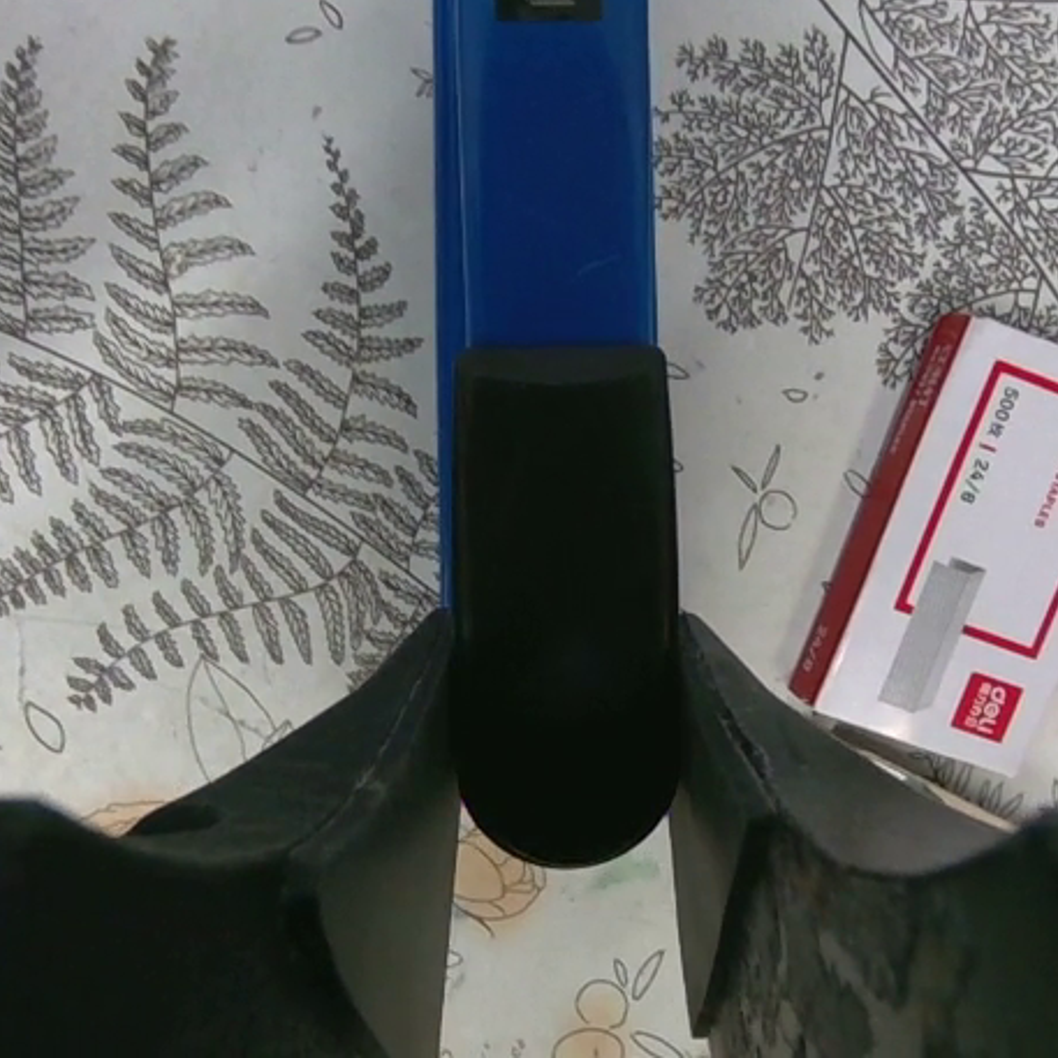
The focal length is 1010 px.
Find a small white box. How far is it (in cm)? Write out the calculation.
Pixel: (1029, 427)
Opposite edges: (901, 741), (1057, 347)
Apparent size = sqrt((1057 - 901)^2 + (741 - 347)^2) = 424 px
True size: about 6.8 cm
Depth = focal length * true size / apparent size = 1010 * 6.8 / 424 = 16.2 cm
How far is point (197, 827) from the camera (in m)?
0.070
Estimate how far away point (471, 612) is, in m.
0.115
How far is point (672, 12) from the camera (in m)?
0.159
